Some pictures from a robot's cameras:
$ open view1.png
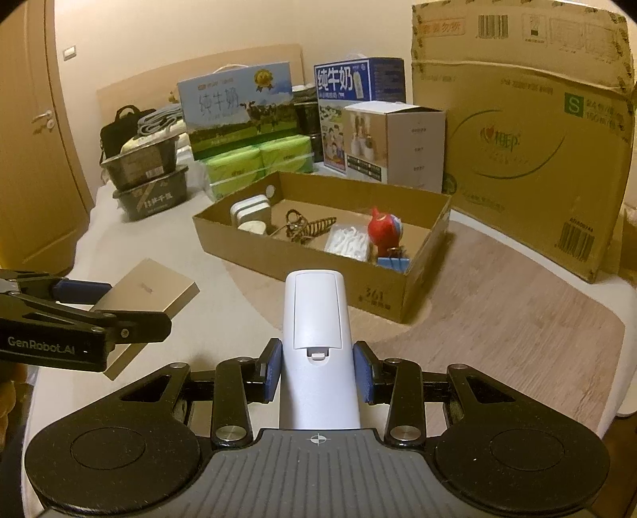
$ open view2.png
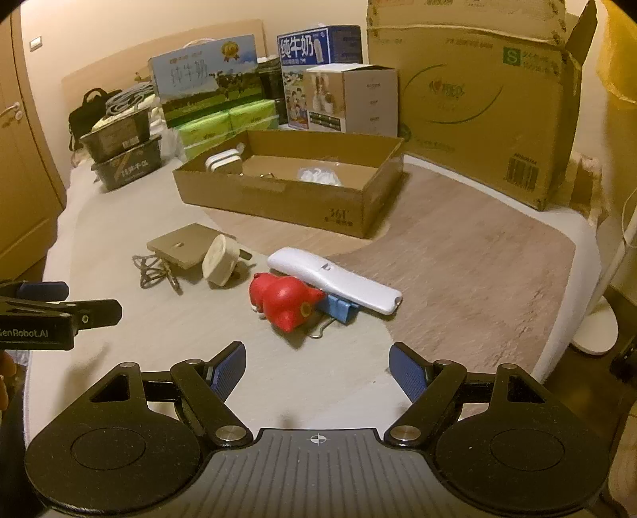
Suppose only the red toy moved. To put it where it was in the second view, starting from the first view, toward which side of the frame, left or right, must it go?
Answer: left
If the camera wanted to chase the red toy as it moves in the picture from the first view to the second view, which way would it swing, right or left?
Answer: left
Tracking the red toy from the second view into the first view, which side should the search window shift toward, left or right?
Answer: right
